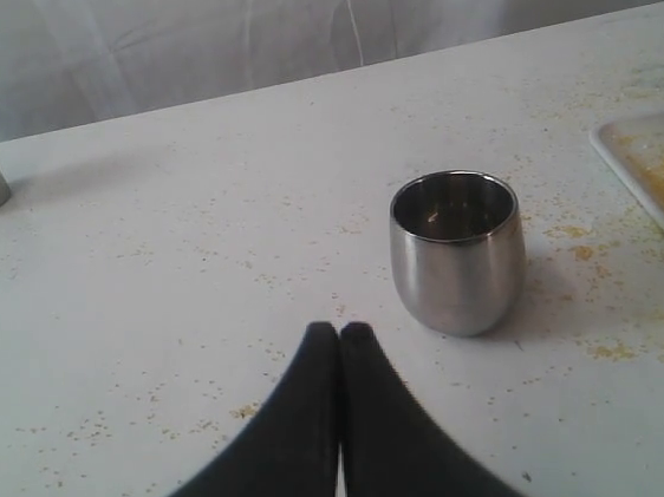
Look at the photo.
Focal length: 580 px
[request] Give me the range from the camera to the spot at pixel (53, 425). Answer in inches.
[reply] 12.9
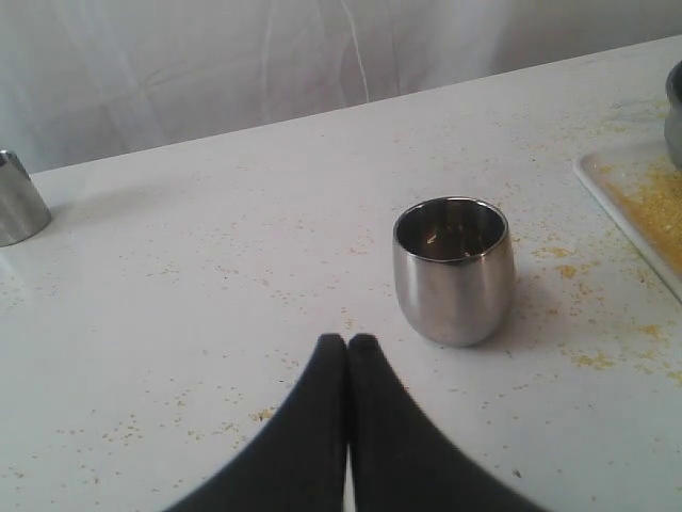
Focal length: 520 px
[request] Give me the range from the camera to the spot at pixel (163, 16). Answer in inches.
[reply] 27.4
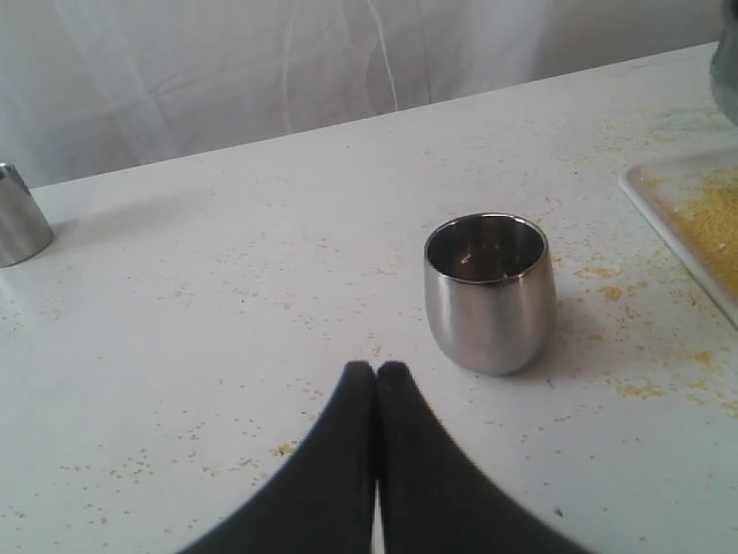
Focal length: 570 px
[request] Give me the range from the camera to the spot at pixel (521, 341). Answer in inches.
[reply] 11.8
